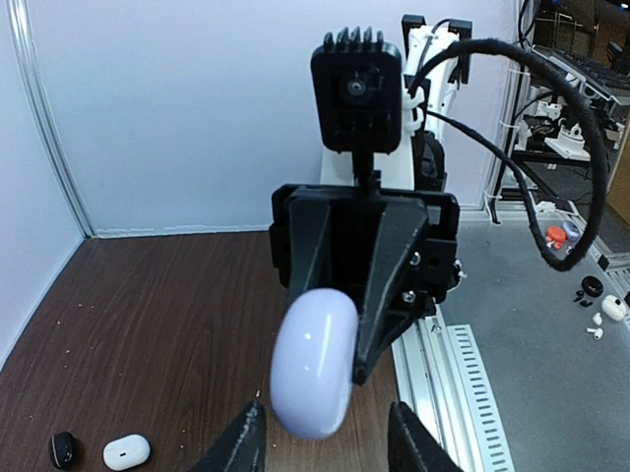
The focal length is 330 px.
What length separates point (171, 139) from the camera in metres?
0.618

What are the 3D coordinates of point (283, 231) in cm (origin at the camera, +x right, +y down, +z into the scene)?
(-2.2, -0.8, 18.1)

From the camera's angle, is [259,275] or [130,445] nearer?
[130,445]

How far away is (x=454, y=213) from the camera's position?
6.32 inches

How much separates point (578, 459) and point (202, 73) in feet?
2.820

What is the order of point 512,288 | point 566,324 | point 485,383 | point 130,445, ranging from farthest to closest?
point 512,288 > point 566,324 > point 485,383 > point 130,445

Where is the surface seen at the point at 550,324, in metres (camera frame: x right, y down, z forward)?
(0.376, 0.131, 0.450)

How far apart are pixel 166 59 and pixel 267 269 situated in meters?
0.452

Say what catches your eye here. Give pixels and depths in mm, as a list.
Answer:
- white pebble-like case [127,451]: 302 mm

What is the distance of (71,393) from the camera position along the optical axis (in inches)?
14.83

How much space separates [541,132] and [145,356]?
52.68 inches

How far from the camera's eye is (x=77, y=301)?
1.741ft

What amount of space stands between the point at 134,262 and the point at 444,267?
2.136ft

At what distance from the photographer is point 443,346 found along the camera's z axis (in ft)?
1.456

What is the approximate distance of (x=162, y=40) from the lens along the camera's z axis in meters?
0.492

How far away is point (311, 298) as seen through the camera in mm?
98

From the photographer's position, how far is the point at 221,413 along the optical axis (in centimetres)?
37.8

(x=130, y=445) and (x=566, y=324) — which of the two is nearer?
(x=130, y=445)
